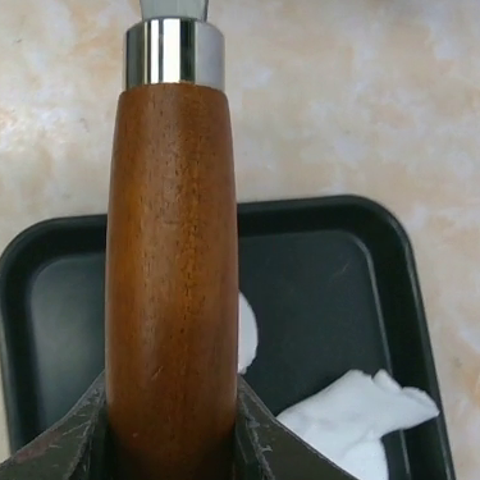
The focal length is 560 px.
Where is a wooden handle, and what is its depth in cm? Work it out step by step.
Location: (173, 282)
Edges: (106, 300), (236, 300)
Size in pixels = 236 - 106 = 130 px
Real size ≈ 2.4 cm
Depth = focal length × real size / size in pixels = 560 × 2.4 / 130 = 10.3 cm
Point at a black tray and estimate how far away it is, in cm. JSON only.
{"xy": [328, 272], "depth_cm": 34.3}
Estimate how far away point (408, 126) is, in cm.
37.0
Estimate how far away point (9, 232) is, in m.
0.305
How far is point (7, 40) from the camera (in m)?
0.319
